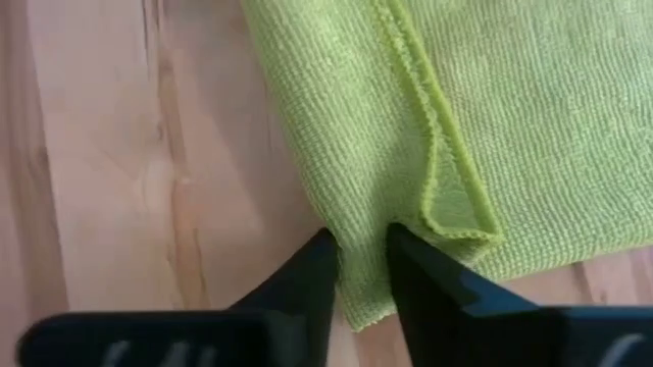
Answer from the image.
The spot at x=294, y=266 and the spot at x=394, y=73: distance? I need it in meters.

Going straight from the spot at x=294, y=266 to the spot at x=394, y=73 covers 0.064m.

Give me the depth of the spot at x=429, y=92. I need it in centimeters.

In camera coordinates, the spot at x=429, y=92 has a depth of 9.7cm.

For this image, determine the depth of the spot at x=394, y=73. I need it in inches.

The camera sees the spot at x=394, y=73 at a depth of 3.9in.

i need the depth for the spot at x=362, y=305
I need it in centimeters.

Looking through the camera, the spot at x=362, y=305 is about 9.6cm away.

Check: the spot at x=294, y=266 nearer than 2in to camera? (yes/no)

no

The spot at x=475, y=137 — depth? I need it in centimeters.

The depth of the spot at x=475, y=137 is 10.0cm.

